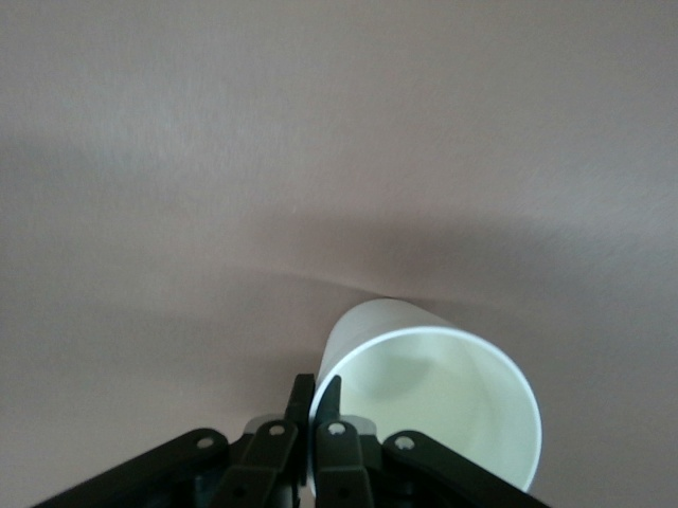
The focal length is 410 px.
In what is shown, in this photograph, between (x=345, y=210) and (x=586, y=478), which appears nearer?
(x=345, y=210)

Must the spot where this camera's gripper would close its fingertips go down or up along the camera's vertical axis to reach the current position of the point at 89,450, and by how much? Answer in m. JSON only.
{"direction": "down", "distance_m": 0.040}

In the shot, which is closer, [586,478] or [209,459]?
[209,459]

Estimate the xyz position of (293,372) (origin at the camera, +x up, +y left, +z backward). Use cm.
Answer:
(-5.9, 2.5, -21.2)

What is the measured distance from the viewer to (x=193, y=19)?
18.5 cm

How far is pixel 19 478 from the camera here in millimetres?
219

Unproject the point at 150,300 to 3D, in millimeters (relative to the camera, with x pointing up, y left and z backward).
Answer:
(-21, 96, -205)

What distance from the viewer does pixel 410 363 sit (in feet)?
0.697

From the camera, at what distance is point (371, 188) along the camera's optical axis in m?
0.198

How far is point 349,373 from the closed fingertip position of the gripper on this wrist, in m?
0.052

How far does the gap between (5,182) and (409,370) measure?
219mm

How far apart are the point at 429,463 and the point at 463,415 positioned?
0.296 feet

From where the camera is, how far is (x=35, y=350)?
20.9 cm

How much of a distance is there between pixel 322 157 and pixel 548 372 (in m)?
0.160

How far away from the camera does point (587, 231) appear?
0.666 feet

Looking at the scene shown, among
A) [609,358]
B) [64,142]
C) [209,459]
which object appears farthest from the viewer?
[609,358]

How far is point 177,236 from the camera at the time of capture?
0.201 metres

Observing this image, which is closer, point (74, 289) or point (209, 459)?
point (209, 459)

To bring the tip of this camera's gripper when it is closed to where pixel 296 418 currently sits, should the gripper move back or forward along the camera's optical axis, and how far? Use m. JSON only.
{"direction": "back", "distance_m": 0.035}

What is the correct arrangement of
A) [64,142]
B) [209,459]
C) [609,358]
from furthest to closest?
[609,358]
[64,142]
[209,459]

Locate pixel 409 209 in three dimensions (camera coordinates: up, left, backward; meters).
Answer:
(0.024, -0.033, -0.200)

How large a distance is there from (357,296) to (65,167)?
0.506 ft

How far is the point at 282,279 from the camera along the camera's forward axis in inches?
8.05

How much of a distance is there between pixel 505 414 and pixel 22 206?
0.238 meters

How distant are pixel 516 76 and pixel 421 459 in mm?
173

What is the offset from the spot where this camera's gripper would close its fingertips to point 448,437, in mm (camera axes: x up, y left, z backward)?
(-19, -58, -20)

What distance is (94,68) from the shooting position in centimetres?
18.8
